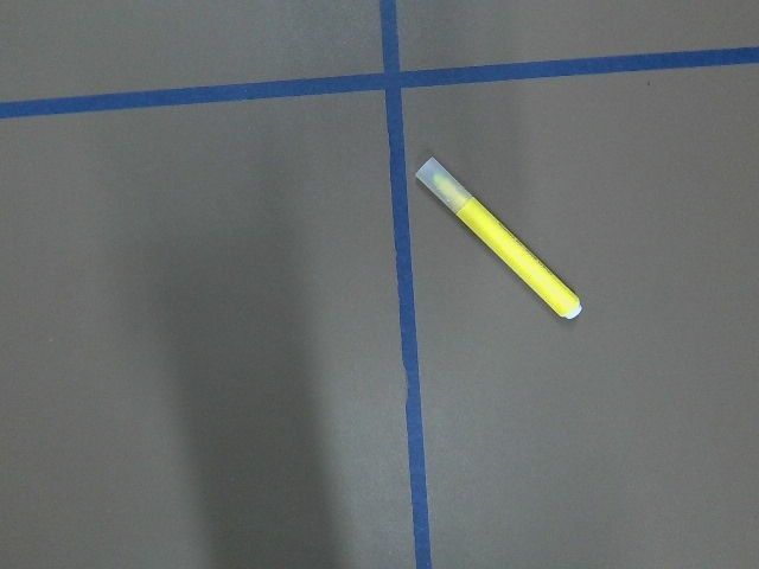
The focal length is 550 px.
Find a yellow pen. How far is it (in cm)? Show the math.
Location: (498, 237)
Edges: (422, 165), (577, 315)
Apparent span = √((577 - 422)² + (315 - 165)²) = 216 px
Real span ≈ 13.4 cm
Distance = focal length · real span / apparent span = 550 · 13.4 / 216 = 34.1 cm
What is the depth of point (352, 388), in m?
0.356
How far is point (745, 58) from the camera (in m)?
0.341
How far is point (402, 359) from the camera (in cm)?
35.5
